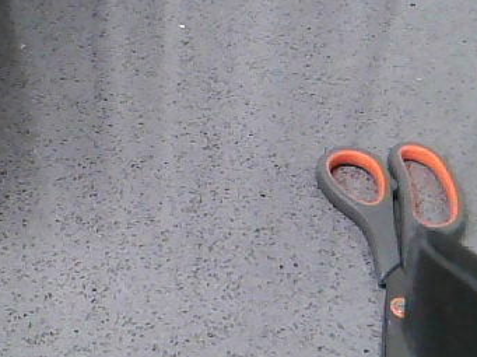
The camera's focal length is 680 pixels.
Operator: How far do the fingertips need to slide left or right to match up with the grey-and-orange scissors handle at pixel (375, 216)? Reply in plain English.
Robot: The lateral shift required before the jaws line up with the grey-and-orange scissors handle at pixel (375, 216) is 10.3cm to the right.
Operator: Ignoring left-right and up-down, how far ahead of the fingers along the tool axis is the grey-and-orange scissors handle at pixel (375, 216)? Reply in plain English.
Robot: Looking down the gripper's axis, the fingertips are behind the grey-and-orange scissors handle at pixel (375, 216) by 21.5cm.
